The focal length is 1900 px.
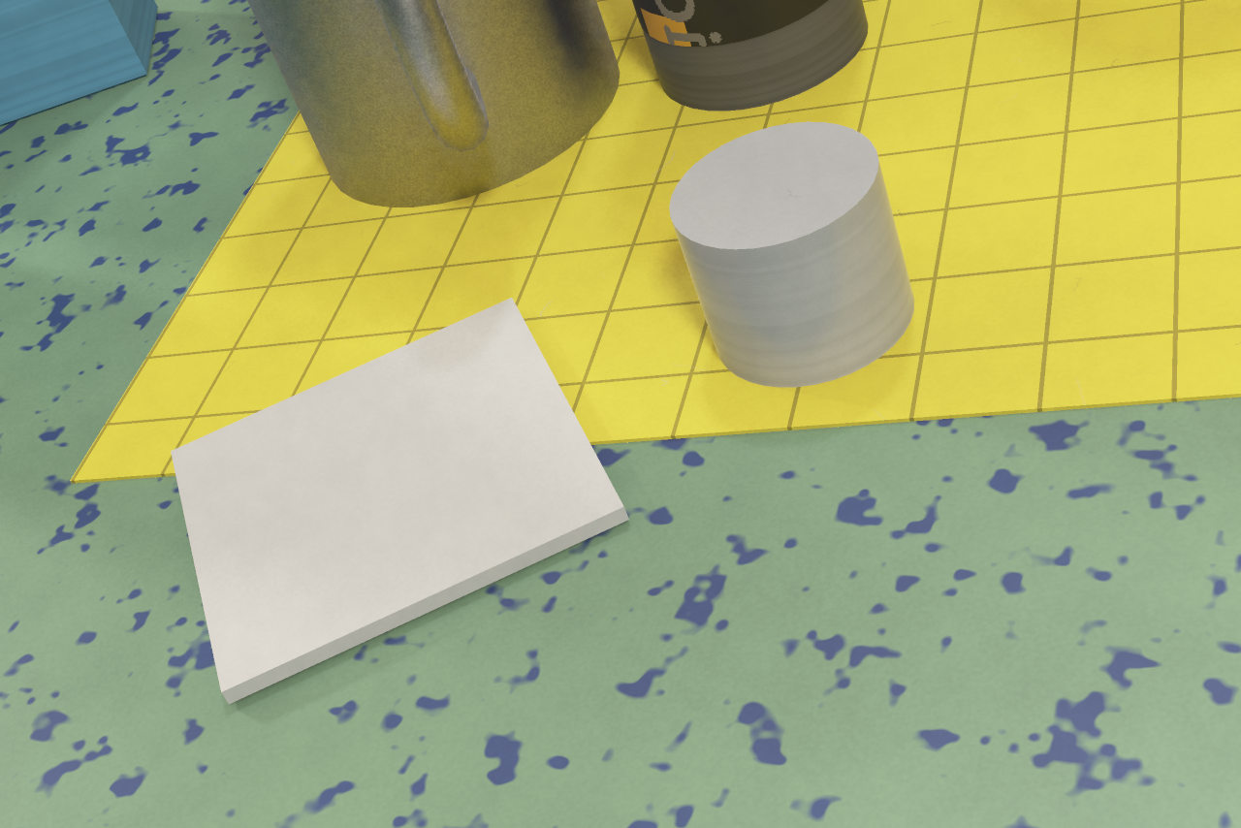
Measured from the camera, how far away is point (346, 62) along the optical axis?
14.34 inches

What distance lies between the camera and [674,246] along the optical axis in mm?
346

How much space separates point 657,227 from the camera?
352mm

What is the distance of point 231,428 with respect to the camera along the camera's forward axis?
0.339 m

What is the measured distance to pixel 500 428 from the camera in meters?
0.315

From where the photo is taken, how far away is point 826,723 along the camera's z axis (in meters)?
0.251

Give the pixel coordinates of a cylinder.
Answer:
[794,253]

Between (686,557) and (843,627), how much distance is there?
3.0 centimetres

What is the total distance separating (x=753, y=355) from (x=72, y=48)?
241 mm

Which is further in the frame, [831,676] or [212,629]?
[212,629]

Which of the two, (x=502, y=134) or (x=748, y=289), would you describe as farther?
(x=502, y=134)

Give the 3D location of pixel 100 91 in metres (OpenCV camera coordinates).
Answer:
(-0.131, -0.081, 0.477)

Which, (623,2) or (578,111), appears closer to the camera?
(578,111)

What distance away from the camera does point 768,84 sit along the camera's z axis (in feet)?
1.217

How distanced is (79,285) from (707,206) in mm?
165

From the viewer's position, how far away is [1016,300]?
12.00 inches

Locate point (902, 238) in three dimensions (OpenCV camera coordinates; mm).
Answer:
(49, -30, 327)

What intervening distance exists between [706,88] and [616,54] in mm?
40
